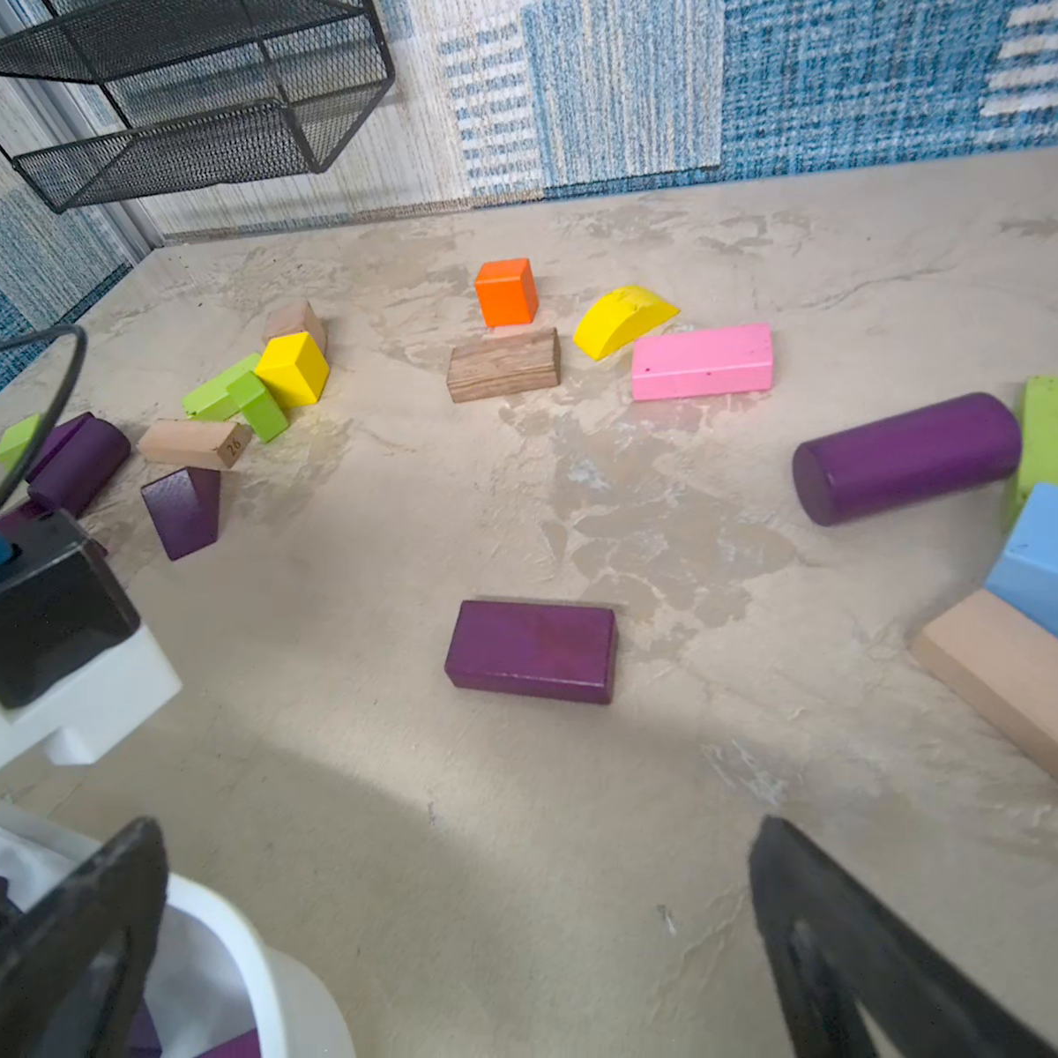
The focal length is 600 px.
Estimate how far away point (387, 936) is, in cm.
18.7
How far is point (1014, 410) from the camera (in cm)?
22.9
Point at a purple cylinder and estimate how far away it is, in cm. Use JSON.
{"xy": [907, 457], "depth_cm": 20.1}
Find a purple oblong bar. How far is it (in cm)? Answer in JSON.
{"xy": [531, 649], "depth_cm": 21.4}
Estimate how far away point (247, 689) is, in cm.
26.0
